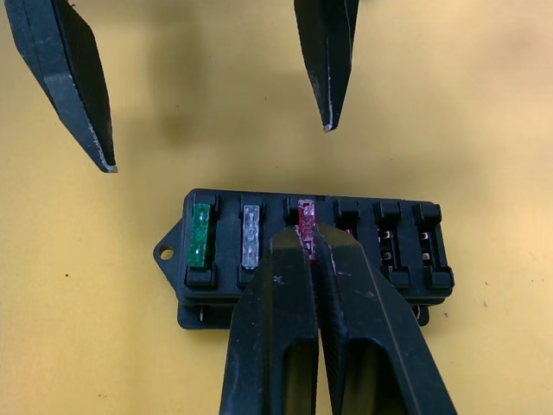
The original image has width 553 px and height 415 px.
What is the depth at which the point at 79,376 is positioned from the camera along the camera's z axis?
0.111 m

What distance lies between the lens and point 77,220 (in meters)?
0.128

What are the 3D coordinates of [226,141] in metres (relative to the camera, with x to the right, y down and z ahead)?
(-0.022, -0.027, 0.149)

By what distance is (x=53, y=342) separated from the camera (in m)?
0.114

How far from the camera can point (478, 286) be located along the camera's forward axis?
0.467 feet

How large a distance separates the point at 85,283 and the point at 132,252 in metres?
0.019

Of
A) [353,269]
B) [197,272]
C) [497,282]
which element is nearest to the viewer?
[353,269]

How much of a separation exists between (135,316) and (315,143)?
103 millimetres

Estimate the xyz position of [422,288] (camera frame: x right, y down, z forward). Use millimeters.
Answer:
(52, 30, 119)

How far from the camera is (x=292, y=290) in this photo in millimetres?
65

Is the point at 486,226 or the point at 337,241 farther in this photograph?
the point at 486,226

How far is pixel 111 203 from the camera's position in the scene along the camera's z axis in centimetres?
13.2

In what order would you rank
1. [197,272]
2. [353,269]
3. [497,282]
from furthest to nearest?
[497,282], [197,272], [353,269]

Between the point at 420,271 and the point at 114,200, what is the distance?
11.9cm

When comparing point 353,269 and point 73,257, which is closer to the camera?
point 353,269

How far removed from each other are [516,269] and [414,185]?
5.8cm

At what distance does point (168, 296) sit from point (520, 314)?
0.145 metres

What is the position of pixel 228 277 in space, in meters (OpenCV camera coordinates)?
(-0.016, 0.024, 0.110)

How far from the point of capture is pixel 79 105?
94mm

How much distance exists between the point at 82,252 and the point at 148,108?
2.63 inches

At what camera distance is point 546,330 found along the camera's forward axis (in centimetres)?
14.0

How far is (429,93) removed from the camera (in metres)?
0.176

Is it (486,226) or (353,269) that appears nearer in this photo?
(353,269)
